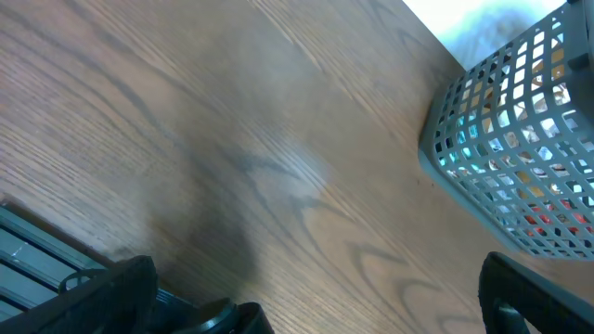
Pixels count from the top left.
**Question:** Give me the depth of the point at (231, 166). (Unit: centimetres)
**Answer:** About 37.0 centimetres.

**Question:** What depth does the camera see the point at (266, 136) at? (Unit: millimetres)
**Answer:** The camera is 406 millimetres from the point at (266, 136).

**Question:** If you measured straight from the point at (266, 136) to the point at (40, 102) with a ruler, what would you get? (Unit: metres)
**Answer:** I get 0.240 metres.

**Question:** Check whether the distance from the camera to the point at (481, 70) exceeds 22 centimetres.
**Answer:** Yes.

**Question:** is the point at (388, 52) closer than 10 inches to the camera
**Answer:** No.

